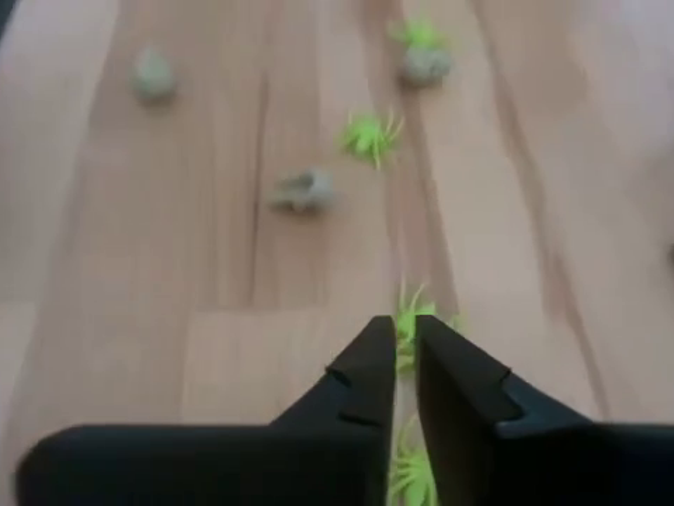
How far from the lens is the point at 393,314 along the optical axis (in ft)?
0.525

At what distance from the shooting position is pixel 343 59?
22.0 centimetres

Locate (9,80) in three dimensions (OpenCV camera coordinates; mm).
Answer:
(-137, -72, 194)

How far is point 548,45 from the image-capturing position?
0.242 metres

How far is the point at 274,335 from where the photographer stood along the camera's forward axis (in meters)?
0.153

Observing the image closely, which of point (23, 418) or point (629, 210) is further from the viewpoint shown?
point (629, 210)

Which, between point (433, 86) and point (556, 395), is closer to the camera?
point (556, 395)

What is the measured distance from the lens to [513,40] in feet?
0.791

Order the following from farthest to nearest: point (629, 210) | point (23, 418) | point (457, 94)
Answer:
point (457, 94) → point (629, 210) → point (23, 418)

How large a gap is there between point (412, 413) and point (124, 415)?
0.088 metres

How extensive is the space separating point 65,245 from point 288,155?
88 mm

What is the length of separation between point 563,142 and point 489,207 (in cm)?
5.8

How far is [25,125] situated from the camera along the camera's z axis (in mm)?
184

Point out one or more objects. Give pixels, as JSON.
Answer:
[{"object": "lime-green spider", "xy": [405, 316]}]

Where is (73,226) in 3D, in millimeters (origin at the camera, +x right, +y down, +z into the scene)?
(-94, -9, 165)

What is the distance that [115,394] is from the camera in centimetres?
14.0

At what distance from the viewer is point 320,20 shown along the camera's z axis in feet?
0.763

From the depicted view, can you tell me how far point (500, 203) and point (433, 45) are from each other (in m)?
0.096
